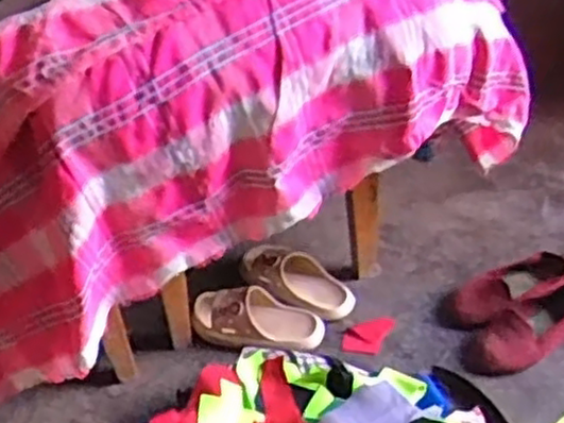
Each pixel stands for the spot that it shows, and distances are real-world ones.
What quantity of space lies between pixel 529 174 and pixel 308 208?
669mm

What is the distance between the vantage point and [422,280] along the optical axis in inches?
54.21

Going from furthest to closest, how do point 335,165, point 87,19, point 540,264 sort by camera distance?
point 540,264, point 335,165, point 87,19

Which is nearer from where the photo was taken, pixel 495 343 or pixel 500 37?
pixel 500 37

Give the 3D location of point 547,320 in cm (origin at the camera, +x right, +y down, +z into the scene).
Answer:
(41.4, 17.0, 124.9)

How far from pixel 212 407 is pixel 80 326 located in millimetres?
225

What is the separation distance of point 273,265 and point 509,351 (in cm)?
40.3

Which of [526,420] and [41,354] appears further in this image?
[526,420]

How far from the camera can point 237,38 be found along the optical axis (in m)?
0.899

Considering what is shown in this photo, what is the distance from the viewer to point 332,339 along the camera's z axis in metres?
1.276

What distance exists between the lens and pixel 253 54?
2.966ft

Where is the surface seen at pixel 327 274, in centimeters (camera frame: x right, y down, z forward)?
(7.7, 10.7, 133.5)

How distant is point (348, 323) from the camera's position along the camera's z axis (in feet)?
4.251

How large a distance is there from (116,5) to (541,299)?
31.22 inches

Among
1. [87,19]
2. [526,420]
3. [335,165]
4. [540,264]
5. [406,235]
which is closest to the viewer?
[87,19]

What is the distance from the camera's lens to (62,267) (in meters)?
0.969

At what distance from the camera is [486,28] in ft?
3.517

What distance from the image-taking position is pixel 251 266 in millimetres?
1359

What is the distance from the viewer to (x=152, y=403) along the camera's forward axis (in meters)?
1.209

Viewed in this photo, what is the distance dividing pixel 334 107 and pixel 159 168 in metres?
0.227

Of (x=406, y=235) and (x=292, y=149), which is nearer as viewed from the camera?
(x=292, y=149)

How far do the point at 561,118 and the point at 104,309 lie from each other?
1.175 m

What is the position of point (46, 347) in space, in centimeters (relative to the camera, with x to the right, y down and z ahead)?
(-31.4, 18.0, 103.7)
